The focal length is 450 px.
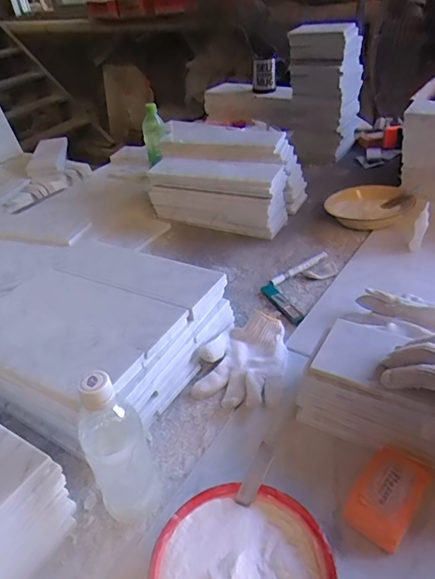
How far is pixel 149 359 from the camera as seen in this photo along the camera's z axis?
599 millimetres

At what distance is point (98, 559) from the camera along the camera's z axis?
1.560 feet

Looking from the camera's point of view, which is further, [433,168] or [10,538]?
[433,168]

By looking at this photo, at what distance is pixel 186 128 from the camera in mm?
1471

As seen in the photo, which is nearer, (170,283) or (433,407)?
(433,407)

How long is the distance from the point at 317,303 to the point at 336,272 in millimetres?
100

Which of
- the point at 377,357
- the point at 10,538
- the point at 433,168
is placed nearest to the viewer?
the point at 10,538

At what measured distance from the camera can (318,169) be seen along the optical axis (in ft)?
4.045

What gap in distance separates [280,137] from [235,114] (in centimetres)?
52.3

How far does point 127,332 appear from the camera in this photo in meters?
0.632

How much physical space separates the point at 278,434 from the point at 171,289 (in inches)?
10.78

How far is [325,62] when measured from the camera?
1.104m

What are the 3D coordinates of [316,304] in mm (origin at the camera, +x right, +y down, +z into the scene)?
(177, 26, 797)

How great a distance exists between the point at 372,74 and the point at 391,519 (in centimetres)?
141.7

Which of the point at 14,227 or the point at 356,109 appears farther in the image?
the point at 356,109

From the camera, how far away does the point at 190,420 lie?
0.615 meters

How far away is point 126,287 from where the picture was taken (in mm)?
713

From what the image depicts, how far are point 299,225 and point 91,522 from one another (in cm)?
73.6

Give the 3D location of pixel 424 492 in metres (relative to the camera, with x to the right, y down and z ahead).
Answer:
(0.219, 0.216, 0.474)

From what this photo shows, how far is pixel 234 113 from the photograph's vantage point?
155.5 cm

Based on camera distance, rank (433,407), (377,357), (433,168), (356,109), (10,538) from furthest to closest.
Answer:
(356,109), (433,168), (377,357), (433,407), (10,538)

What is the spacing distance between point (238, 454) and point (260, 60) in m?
1.272

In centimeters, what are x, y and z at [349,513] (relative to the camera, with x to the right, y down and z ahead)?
(14.0, 23.8, 47.4)
